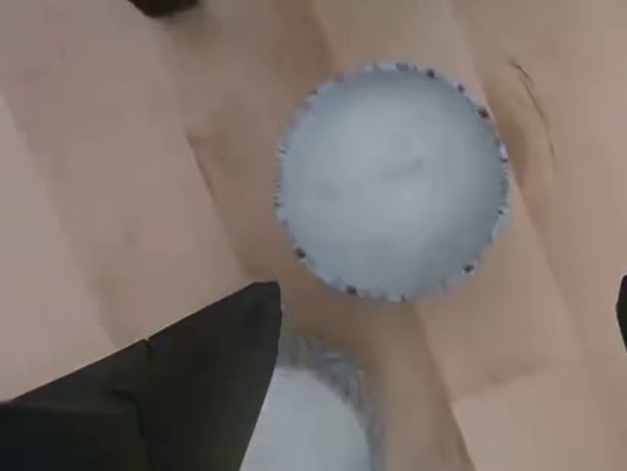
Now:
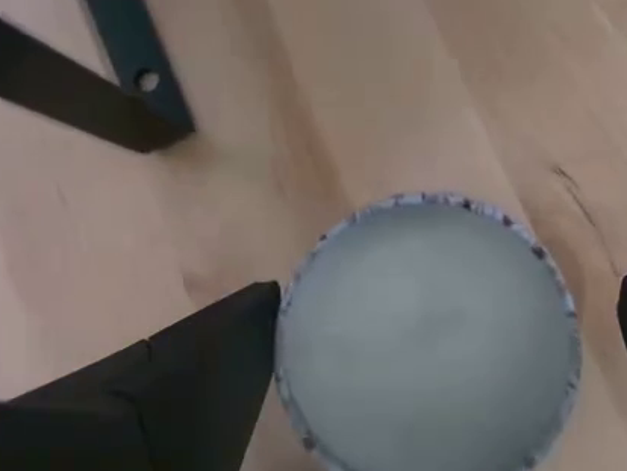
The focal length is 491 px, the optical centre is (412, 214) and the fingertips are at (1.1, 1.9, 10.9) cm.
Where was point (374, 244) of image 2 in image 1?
[357, 102]
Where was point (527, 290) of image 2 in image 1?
[472, 144]
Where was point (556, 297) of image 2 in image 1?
[493, 147]
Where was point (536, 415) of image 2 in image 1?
[473, 235]
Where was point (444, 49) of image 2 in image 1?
out of view
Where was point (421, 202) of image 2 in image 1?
[395, 68]
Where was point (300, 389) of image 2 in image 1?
[293, 215]
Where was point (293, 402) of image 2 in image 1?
[287, 224]
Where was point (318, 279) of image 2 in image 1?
[310, 128]
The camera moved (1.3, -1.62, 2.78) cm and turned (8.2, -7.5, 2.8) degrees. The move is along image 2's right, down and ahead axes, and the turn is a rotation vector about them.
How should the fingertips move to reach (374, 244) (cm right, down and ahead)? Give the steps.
Match in image 1: (357, 102)
Lens distortion: small
With the camera's turn undone = (357, 102) rotated by (-8.2, 7.5, -2.8) degrees = (419, 176)
Disparity in y = 176 - 244 = -68 px
Pixels from centre = 176 - 214 = -38 px
Depth = (focal length * move down - pixels from centre * move ahead) / disparity = (491 * (-1.62) - (-38) * 2.78) / (-68) = (-795.42 - (-105.64)) / (-68) = -689.78 / (-68) = 10.1 cm
Right of the camera = (x - centre x) * depth / focal length = (374 - 412) * 10.1 / 491 = -0.8 cm
Down from the camera = (y - centre y) * depth / focal length = (244 - 214) * 10.1 / 491 = 0.6 cm
Offset = (right, down, depth) - fingertips = (-0.8, 0.6, 10.1) - (1.1, 1.9, 10.9) = (-1.9, -1.3, -0.8) cm
Would closing now pinch that exact spot? maybe
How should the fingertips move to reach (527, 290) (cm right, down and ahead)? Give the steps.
Match in image 1: (472, 144)
Lens distortion: small
With the camera's turn undone = (472, 144) rotated by (-8.2, 7.5, -2.8) degrees = (536, 210)
Disparity in y = 210 - 290 = -80 px
Pixels from centre = 210 - 214 = -4 px
Depth = (focal length * move down - pixels from centre * move ahead) / disparity = (491 * (-1.62) - (-4) * 2.78) / (-80) = (-795.42 - (-11.12)) / (-80) = -784.3 / (-80) = 9.8 cm
Right of the camera = (x - centre x) * depth / focal length = (527 - 412) * 9.8 / 491 = 2.3 cm
Down from the camera = (y - centre y) * depth / focal length = (290 - 214) * 9.8 / 491 = 1.5 cm
Offset = (right, down, depth) - fingertips = (2.3, 1.5, 9.8) - (1.1, 1.9, 10.9) = (1.2, -0.4, -1.1) cm
Would closing now pinch that exact spot? yes
